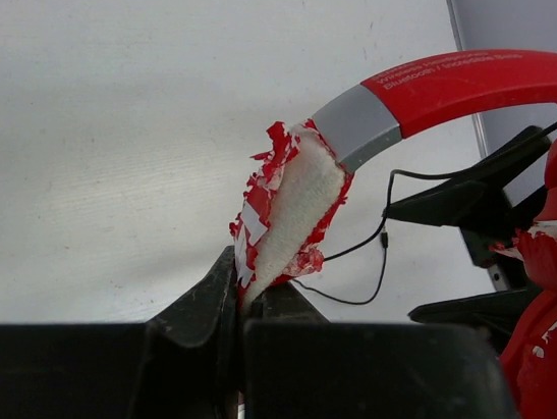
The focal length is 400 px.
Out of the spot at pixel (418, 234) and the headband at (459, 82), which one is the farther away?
spot at pixel (418, 234)
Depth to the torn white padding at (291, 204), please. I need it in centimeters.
8.7
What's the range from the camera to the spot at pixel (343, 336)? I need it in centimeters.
3.4
